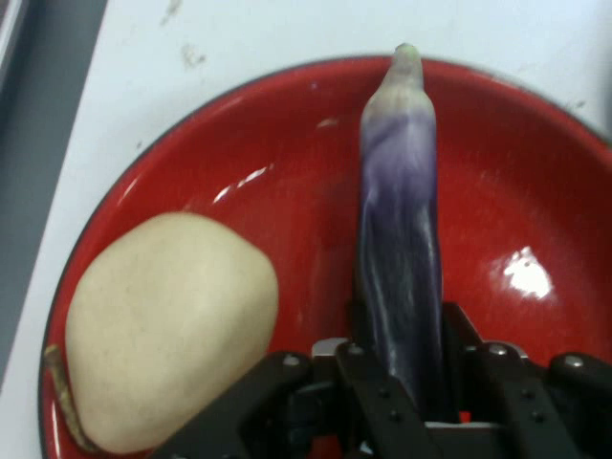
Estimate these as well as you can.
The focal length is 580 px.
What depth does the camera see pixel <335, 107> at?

10.4 inches

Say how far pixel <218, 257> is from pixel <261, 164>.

3.1 inches

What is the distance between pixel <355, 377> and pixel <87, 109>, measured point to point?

9.7 inches

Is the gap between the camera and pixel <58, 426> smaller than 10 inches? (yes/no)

yes

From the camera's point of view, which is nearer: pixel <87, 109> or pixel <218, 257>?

pixel <218, 257>

